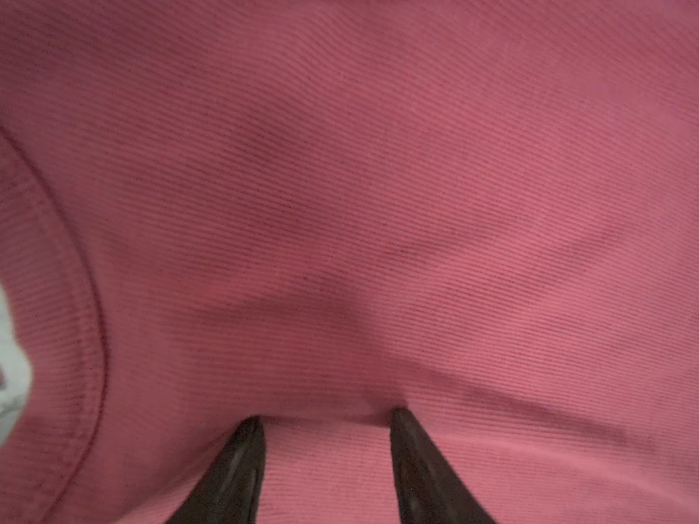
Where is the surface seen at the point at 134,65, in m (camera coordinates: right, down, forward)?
(-0.051, -0.044, 0.066)

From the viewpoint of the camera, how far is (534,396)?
0.104 meters

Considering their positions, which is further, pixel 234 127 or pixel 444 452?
pixel 444 452

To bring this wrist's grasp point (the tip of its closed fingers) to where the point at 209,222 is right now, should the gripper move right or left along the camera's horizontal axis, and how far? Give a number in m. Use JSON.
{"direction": "left", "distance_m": 0.030}

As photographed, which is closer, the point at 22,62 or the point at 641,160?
the point at 22,62

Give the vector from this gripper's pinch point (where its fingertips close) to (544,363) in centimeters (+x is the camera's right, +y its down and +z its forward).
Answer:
(7.1, -1.8, 0.8)

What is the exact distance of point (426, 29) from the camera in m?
0.075

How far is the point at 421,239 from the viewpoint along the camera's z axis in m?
0.086

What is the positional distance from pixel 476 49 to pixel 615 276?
0.081m

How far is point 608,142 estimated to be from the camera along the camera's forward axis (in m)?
0.091

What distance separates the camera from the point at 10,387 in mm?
71

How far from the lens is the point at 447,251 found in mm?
88

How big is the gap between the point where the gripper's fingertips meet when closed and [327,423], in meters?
0.002

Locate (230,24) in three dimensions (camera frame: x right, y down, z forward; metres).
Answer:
(-0.029, -0.053, 0.068)

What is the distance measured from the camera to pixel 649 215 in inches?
3.87

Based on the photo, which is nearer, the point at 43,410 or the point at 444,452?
the point at 43,410

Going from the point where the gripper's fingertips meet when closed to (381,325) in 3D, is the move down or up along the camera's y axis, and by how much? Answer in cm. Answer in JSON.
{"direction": "up", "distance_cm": 3.2}

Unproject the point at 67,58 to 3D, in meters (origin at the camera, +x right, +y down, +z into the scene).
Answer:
(-0.065, -0.044, 0.063)

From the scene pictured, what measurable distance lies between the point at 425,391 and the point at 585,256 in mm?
64

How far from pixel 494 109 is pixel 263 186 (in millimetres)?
66

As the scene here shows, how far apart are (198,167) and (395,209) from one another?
0.174 feet

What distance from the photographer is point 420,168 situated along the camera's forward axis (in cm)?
8.2

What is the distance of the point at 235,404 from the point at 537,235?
0.099 metres

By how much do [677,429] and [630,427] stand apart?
0.023 m

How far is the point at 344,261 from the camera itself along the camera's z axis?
8.4 cm
